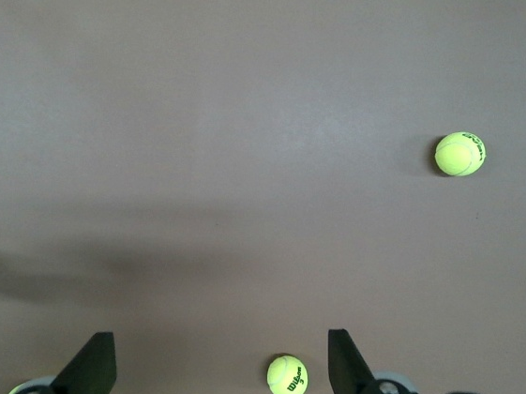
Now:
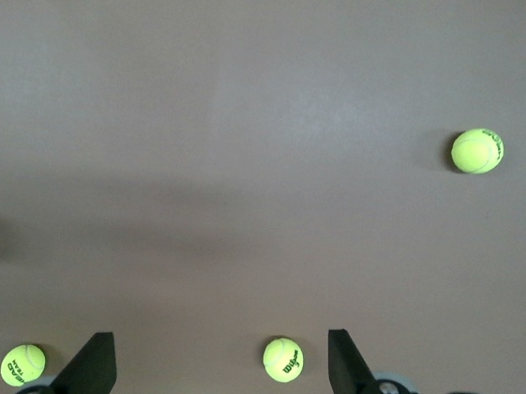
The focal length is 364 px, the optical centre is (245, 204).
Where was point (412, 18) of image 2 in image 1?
[383, 31]
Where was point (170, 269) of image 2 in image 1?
[167, 294]
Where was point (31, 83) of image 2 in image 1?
[20, 121]
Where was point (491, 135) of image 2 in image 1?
[471, 137]
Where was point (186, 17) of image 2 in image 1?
[165, 47]
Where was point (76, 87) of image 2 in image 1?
[63, 122]
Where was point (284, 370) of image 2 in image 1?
[289, 388]
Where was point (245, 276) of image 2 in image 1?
[242, 295]
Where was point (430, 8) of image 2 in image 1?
[400, 21]
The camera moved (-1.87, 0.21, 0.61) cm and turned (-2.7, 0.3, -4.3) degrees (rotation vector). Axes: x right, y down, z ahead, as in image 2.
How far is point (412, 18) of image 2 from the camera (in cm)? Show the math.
Match in image 1: (383, 31)
Lens distortion: small
Without the rotation = (383, 31) rotated by (2.7, -0.3, 4.3) degrees = (398, 21)
Disparity in x = 398 - 412 = -14 px
Pixels from centre = 398 - 245 = 153 px
Depth = (focal length * move right - pixels from centre * move ahead) / disparity = (364 * (-1.87) - 153 * 0.61) / (-14) = (-680.68 - 93.33) / (-14) = -774.01 / (-14) = 55.3 cm
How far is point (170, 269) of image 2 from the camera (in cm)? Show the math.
Match in image 1: (167, 294)
Lens distortion: small
Without the rotation = (167, 294) rotated by (2.7, -0.3, 4.3) degrees = (160, 270)
Disparity in x = 160 - 170 = -10 px
Pixels from centre = 160 - 245 = -85 px
Depth = (focal length * move right - pixels from centre * move ahead) / disparity = (364 * (-1.87) - (-85) * 0.61) / (-10) = (-680.68 - (-51.85)) / (-10) = -628.83 / (-10) = 62.9 cm
